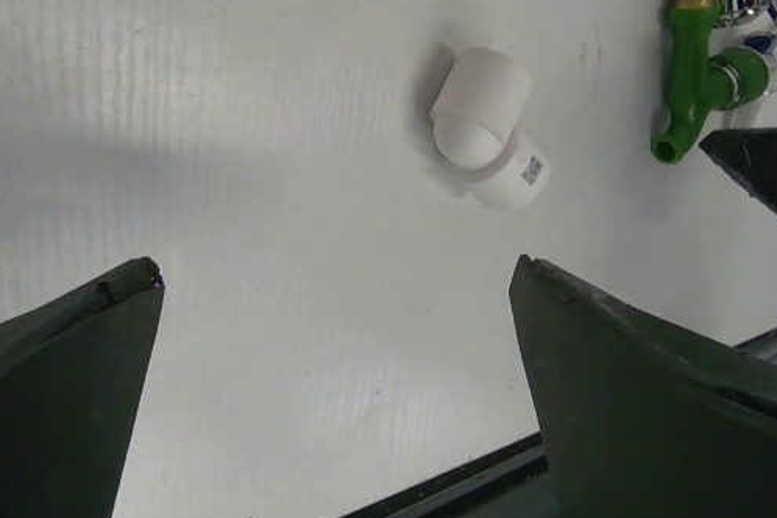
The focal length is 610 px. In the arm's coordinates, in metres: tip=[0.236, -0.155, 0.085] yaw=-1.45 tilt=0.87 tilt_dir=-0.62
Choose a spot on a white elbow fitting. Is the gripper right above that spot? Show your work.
White elbow fitting: pixel (503, 164)
Spot straight below the gripper: (197, 203)
Error right in the picture ≈ 0.116 m
Error up in the picture ≈ 0.002 m
Picture right, in the arm's axes = (cos(yaw), sin(yaw)) = (cos(-1.45), sin(-1.45)) = (0.121, -0.993)
Picture up, in the arm's axes = (-sin(yaw), cos(yaw)) = (0.993, 0.121)
Move = error right * picture right + error up * picture up = 0.116 * (0.121, -0.993) + 0.002 * (0.993, 0.121) = (0.016, -0.115) m
New position = tip + move = (0.236, -0.155) + (0.016, -0.115) = (0.252, -0.270) m
Length of the move = sqrt(0.016^2 + (-0.115)^2) = 0.116 m
Lined up (within 0.02 m)? 0.116 >= 0.02, so no
